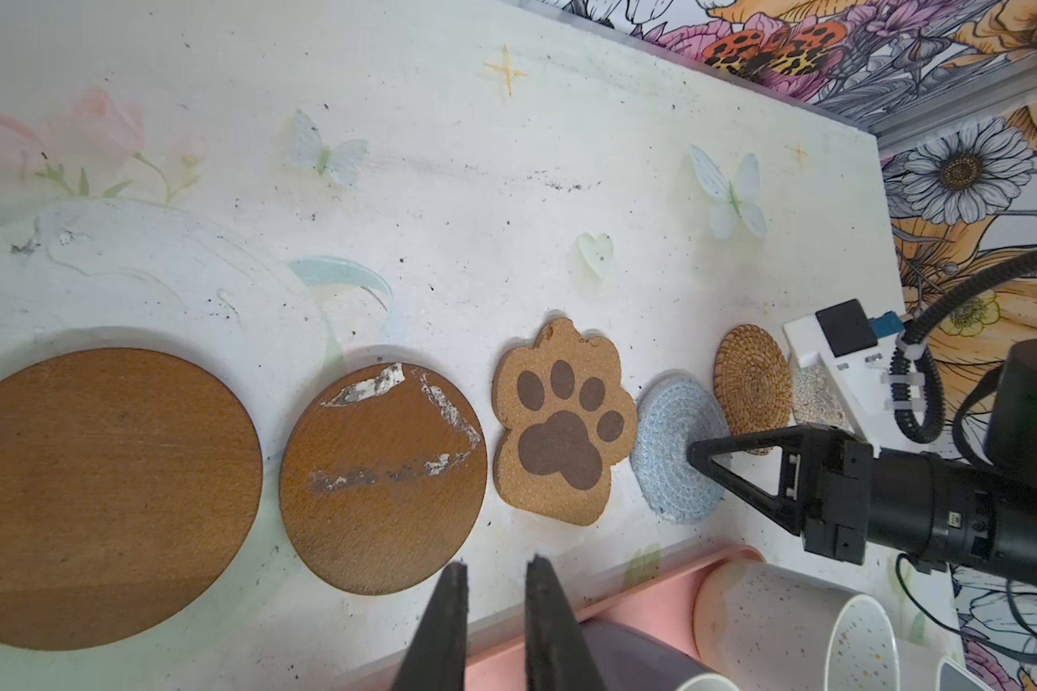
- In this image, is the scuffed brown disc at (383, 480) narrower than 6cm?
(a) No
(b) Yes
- a
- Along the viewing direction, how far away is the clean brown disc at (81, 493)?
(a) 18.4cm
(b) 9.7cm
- a
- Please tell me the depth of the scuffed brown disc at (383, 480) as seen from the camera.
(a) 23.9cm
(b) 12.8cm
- a
